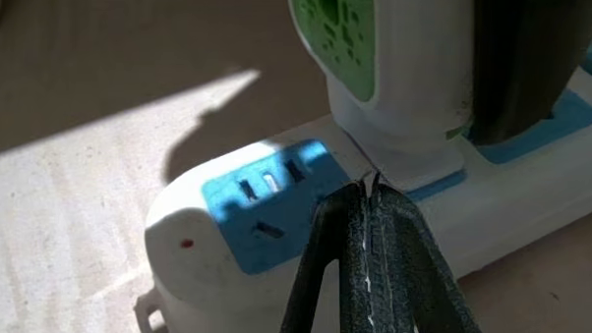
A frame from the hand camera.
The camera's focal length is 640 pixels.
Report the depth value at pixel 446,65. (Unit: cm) 11.5 centimeters
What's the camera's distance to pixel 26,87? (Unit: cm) 27.5 centimeters
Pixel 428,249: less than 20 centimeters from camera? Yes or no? Yes
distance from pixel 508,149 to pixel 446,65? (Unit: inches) 2.4 inches
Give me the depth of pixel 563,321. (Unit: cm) 16.7 centimeters
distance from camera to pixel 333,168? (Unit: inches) 6.4 inches
